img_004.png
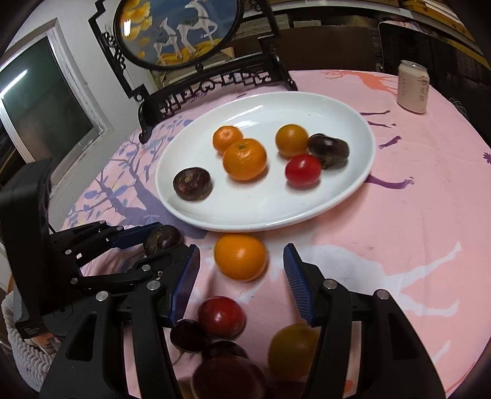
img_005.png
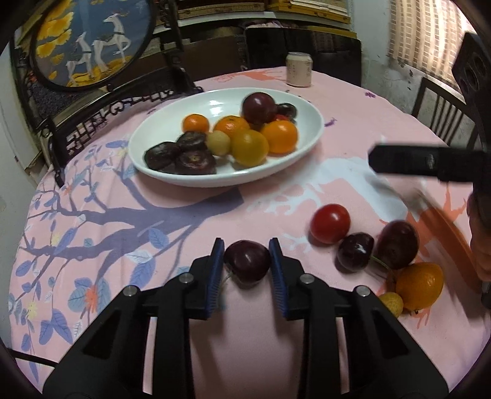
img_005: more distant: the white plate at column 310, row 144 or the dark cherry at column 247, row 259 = white plate
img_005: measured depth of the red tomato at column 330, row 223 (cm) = 12.3
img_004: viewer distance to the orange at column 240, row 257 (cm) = 12.2
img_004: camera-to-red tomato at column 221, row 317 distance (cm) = 10.1
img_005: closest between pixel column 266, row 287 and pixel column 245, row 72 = pixel column 266, row 287
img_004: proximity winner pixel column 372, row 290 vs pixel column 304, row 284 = pixel column 304, row 284
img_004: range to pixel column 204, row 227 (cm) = 13.9
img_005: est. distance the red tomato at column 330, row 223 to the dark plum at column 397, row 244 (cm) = 5.5
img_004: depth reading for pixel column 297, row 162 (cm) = 15.6
